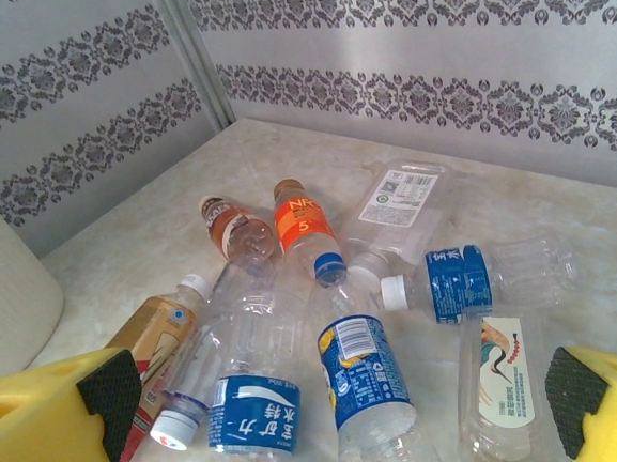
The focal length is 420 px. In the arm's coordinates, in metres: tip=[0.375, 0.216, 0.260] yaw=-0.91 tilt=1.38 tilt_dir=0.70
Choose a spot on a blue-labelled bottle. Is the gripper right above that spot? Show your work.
Blue-labelled bottle: at (364, 376)
Where the gripper would land: below the picture
Error right in the picture ≈ -0.029 m
Error up in the picture ≈ 0.111 m
Picture right, in the arm's axes = (cos(yaw), sin(yaw)) = (cos(-0.91), sin(-0.91)) = (0.614, -0.790)
Picture up, in the arm's axes = (-sin(yaw), cos(yaw)) = (0.790, 0.614)
Move = error right × picture right + error up × picture up = -0.029 × (0.614, -0.790) + 0.111 × (0.790, 0.614) = (0.070, 0.091) m
Target = tip + move = (0.375, 0.216) + (0.070, 0.091) = (0.445, 0.307) m
Distance to move = √(0.070² + 0.091²) = 0.115 m
Lined up (within 0.02 m)? 0.115 ≥ 0.02, so no
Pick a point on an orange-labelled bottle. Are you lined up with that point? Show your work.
Orange-labelled bottle: at (299, 222)
Where the gripper would land: below the picture
Error right in the picture ≈ -0.086 m
Error up in the picture ≈ 0.289 m
Picture right, in the arm's axes = (cos(yaw), sin(yaw)) = (cos(-0.91), sin(-0.91)) = (0.614, -0.790)
Picture up, in the arm's axes = (-sin(yaw), cos(yaw)) = (0.790, 0.614)
Move = error right × picture right + error up × picture up = -0.086 × (0.614, -0.790) + 0.289 × (0.790, 0.614) = (0.176, 0.245) m
Target = tip + move = (0.375, 0.216) + (0.176, 0.245) = (0.551, 0.461) m
Distance to move = √(0.176² + 0.245²) = 0.302 m
Lined up (within 0.02 m)? 0.302 ≥ 0.02, so no
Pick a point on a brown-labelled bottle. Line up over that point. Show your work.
Brown-labelled bottle: at (155, 334)
Where the gripper would land: below the picture
Error right in the picture ≈ -0.214 m
Error up in the picture ≈ 0.179 m
Picture right, in the arm's axes = (cos(yaw), sin(yaw)) = (cos(-0.91), sin(-0.91)) = (0.614, -0.790)
Picture up, in the arm's axes = (-sin(yaw), cos(yaw)) = (0.790, 0.614)
Move = error right × picture right + error up × picture up = -0.214 × (0.614, -0.790) + 0.179 × (0.790, 0.614) = (0.010, 0.279) m
Target = tip + move = (0.375, 0.216) + (0.010, 0.279) = (0.385, 0.495) m
Distance to move = √(0.010² + 0.279²) = 0.279 m
Lined up to begin with (within 0.02 m)? 0.279 ≥ 0.02, so no
